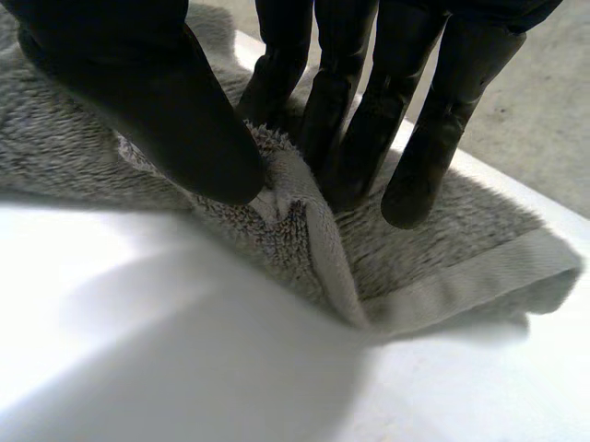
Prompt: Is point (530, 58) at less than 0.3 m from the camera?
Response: No

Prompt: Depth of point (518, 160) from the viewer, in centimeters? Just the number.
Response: 54.9

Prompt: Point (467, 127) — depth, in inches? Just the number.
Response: 22.6

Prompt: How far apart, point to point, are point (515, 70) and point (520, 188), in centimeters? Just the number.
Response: 17.2

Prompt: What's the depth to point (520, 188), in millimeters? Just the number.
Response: 538

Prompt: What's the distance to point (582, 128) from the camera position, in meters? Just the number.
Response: 0.499

